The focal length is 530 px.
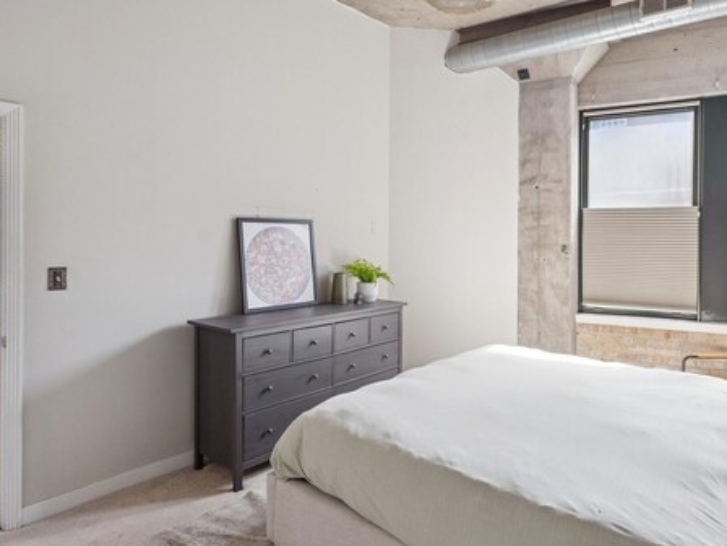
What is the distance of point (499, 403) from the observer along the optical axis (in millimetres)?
2253

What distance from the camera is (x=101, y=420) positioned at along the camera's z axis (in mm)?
3068

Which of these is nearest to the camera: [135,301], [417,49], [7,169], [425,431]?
[425,431]

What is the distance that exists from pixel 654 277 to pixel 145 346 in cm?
403

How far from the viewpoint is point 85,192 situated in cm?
295

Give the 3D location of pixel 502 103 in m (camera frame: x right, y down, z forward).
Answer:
(1.25, -1.52, 4.62)

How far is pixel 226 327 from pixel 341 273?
133 centimetres

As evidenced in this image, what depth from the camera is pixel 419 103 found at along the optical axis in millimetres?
4847

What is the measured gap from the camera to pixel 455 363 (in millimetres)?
2925

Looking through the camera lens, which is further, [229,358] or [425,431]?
[229,358]

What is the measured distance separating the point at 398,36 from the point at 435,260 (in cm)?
209

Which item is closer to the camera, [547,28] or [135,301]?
[135,301]

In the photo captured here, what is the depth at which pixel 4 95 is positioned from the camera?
2673mm

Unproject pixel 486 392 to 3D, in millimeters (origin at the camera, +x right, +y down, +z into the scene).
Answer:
(574, 553, 2415)

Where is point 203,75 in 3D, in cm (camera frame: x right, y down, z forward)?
(-100, -125, 343)

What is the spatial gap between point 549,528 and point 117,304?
258 centimetres

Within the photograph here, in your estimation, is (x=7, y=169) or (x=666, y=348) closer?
(x=7, y=169)

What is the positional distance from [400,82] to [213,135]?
2090 millimetres

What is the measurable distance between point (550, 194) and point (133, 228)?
3.24 metres

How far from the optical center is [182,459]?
3.42m

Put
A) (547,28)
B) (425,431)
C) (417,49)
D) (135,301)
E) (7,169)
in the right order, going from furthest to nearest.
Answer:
1. (417,49)
2. (547,28)
3. (135,301)
4. (7,169)
5. (425,431)

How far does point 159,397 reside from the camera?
3318 millimetres

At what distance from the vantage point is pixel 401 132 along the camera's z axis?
4892mm
